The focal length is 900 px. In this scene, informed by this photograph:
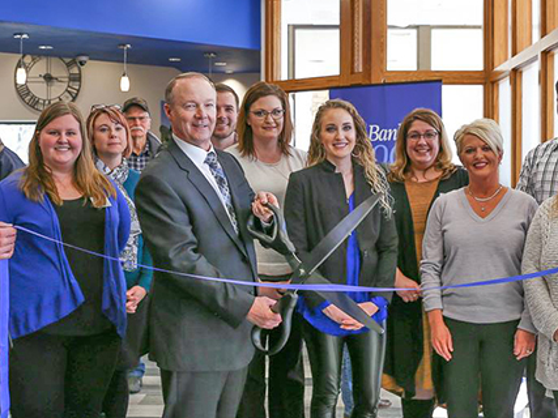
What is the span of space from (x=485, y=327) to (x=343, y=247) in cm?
58

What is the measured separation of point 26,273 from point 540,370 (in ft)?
5.71

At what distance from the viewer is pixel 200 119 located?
2.84 meters

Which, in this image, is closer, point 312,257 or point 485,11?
point 312,257

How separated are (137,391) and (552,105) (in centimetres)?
348

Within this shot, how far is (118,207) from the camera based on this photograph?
3291 mm

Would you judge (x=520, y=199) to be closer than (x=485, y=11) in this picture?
Yes

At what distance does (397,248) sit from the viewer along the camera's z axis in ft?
11.0

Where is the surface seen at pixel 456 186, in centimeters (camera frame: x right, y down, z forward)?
(72, -9, 360)

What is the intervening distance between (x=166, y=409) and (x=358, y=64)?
634 cm

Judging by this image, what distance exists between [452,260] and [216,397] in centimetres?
94

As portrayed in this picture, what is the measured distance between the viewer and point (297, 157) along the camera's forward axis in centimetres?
364

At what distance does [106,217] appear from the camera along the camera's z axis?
10.4ft

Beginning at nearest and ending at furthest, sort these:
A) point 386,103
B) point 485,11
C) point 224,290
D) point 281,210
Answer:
point 224,290
point 281,210
point 386,103
point 485,11

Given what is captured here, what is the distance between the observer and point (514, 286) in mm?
3043

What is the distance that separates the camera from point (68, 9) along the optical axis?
8532 millimetres

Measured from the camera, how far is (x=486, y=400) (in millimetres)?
3023

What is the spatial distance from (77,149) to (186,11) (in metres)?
6.30

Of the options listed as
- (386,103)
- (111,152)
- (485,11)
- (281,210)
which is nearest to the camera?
(281,210)

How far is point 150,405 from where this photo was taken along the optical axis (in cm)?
546

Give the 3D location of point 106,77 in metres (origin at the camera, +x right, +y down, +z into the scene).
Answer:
(-2.34, -1.79, 12.42)

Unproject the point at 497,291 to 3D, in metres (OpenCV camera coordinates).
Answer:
(0.75, 0.28, 3.03)

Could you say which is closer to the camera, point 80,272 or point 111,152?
point 80,272
